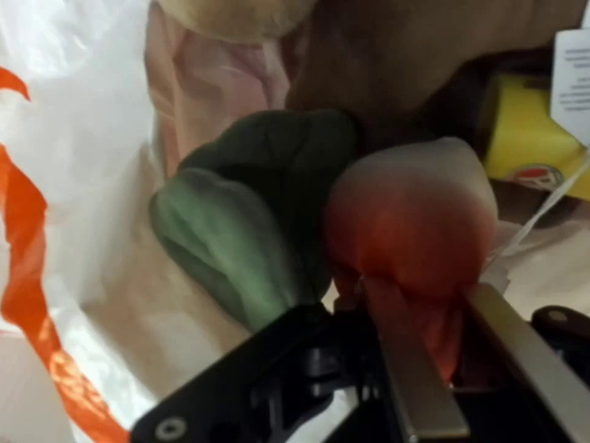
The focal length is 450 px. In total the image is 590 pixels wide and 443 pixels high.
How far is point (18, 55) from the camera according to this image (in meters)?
0.162

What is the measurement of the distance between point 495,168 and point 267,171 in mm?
87

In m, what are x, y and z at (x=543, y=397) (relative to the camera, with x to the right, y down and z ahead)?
(0.046, 0.032, 0.080)

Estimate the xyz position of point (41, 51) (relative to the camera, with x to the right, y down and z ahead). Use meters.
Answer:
(-0.087, -0.058, 0.161)

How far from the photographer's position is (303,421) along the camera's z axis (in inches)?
4.49

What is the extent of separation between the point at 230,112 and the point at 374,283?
0.105m

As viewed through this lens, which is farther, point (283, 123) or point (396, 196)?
point (283, 123)

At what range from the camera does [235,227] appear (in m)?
0.137

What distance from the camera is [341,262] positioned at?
0.139 m

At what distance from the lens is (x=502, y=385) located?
0.318 feet

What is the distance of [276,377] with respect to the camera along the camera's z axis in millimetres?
98

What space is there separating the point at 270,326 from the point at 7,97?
13.6cm

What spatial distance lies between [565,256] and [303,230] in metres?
0.136

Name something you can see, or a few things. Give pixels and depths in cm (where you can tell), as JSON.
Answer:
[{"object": "crumpled white bag", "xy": [79, 160]}, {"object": "yellow tub", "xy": [522, 135], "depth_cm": 15.9}, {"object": "red-and-pale plush", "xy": [411, 215], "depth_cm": 12.6}]

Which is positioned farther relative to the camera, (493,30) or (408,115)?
(408,115)

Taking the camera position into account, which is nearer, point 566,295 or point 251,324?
point 251,324

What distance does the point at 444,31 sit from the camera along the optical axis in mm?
156

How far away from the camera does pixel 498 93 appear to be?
0.530ft
